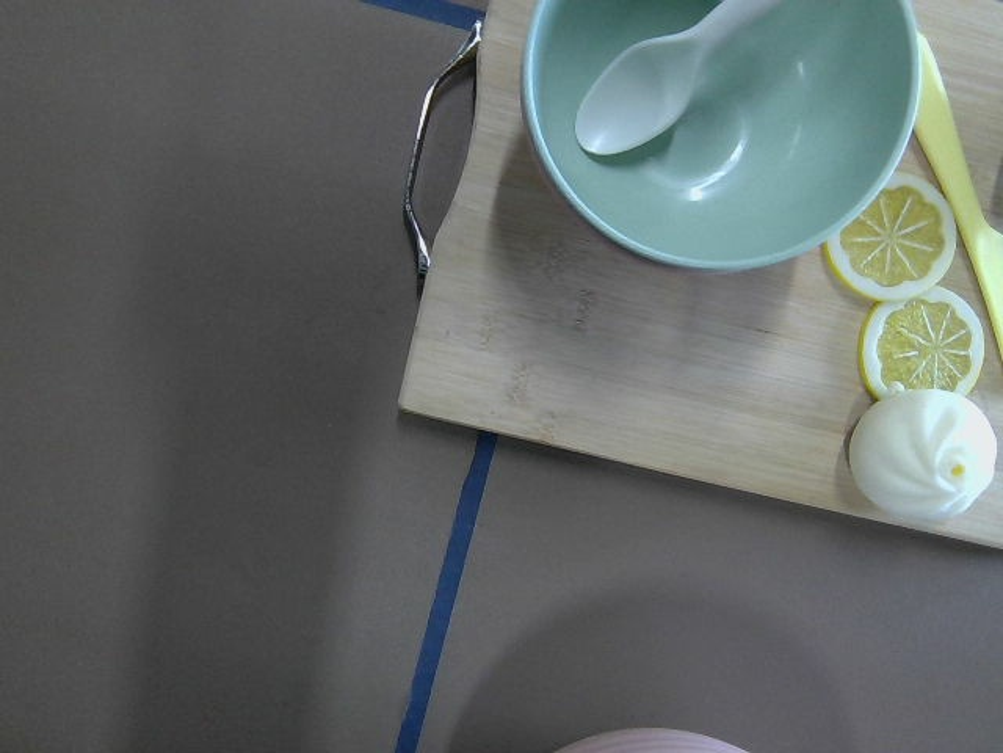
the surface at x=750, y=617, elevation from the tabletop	0.0 cm
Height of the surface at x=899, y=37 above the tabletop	7.4 cm
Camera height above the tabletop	33.4 cm
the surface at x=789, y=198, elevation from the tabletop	5.2 cm
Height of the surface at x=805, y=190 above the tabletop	5.4 cm
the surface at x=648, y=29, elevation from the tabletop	3.6 cm
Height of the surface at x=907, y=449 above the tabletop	3.1 cm
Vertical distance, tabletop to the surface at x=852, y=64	5.8 cm
